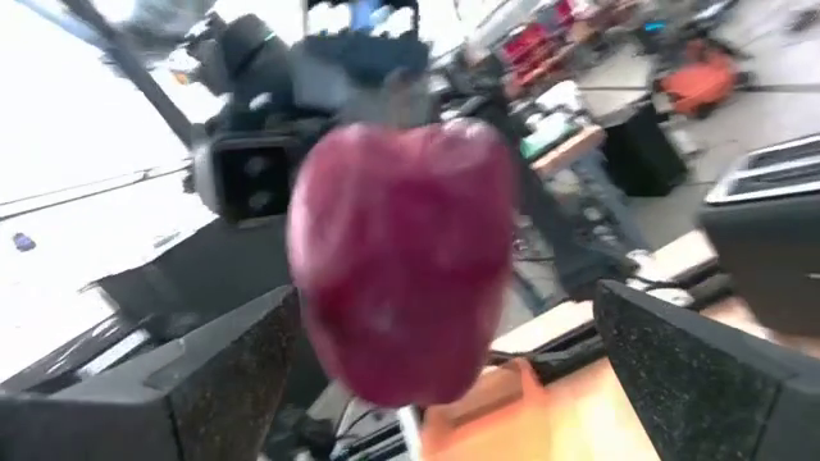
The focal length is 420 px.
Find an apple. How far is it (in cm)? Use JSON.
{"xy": [404, 268], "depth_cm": 8.9}
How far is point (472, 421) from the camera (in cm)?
62.3
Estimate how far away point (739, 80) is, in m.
3.176
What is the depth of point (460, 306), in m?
0.092
